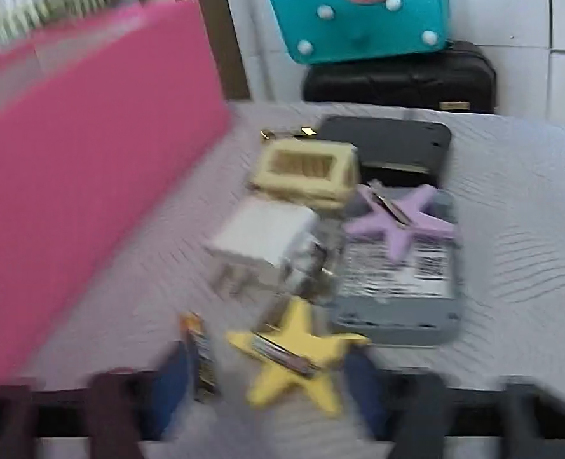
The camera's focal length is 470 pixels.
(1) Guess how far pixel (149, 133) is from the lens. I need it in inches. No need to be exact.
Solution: Estimated at 11in.
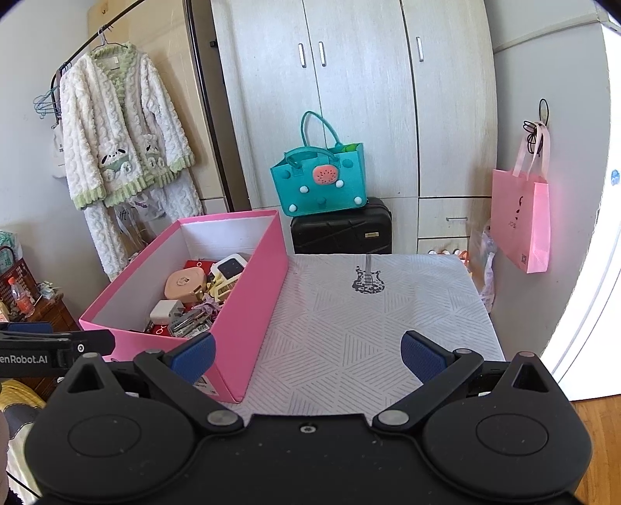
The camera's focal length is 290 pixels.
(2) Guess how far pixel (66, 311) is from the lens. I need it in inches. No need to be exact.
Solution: Estimated at 35in.
